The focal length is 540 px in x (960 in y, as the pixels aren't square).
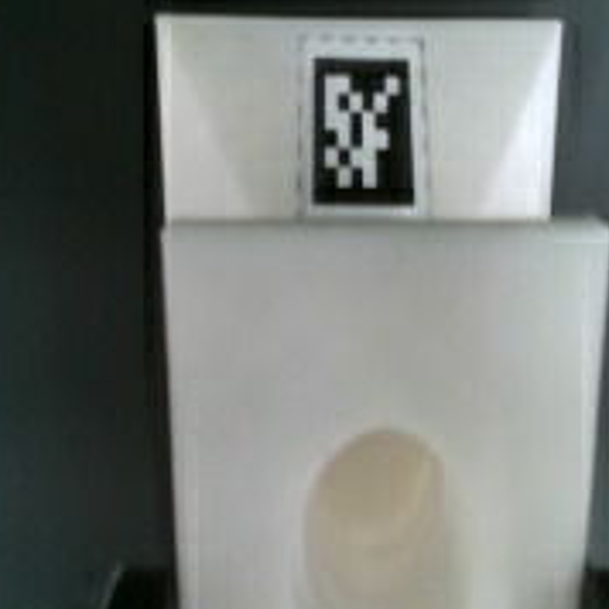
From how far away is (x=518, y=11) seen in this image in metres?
0.12

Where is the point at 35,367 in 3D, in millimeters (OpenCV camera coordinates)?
(-67, 9, 140)

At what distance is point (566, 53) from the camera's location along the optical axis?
4.96 inches

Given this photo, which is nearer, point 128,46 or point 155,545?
point 128,46

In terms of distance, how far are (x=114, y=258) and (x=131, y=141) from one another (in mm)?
17

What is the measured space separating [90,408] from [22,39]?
52 mm

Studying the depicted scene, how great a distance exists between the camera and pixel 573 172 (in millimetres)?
130

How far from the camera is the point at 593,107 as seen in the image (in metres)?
0.13

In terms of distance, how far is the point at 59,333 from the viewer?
0.14 meters

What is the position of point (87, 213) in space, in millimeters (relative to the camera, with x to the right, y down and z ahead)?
(-52, -12, 134)

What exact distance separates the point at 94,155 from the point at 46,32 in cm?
1.8

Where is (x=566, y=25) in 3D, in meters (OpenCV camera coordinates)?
(0.062, -0.037, 0.125)

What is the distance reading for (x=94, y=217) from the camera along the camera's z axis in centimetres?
13.4

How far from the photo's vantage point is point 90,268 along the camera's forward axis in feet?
0.45

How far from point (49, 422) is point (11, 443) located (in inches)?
0.41

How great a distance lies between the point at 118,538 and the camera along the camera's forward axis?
147 mm

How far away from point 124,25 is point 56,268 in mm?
37

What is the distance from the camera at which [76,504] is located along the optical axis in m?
0.15

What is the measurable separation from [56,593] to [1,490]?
0.02 metres

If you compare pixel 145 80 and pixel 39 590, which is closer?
pixel 145 80
